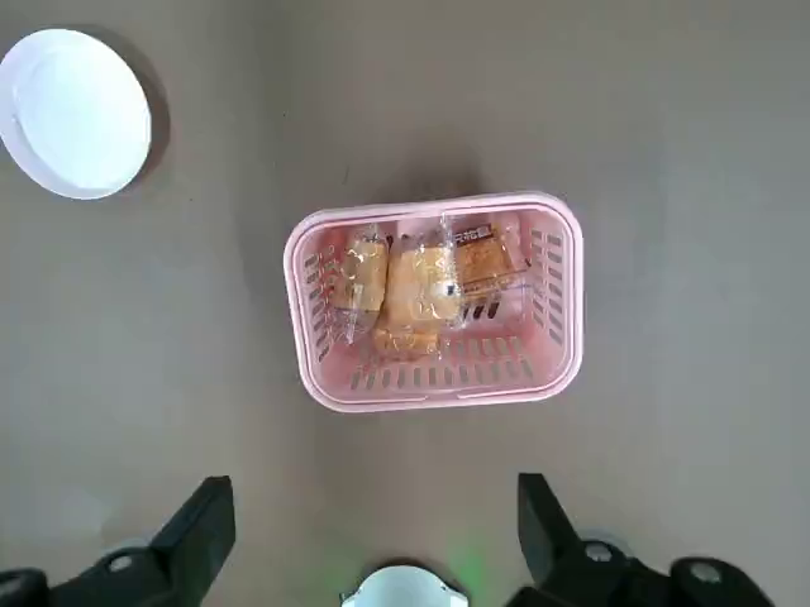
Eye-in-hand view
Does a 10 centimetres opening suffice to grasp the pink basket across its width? No
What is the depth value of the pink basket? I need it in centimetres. 54.3
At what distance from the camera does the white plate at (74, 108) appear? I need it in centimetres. 57.8
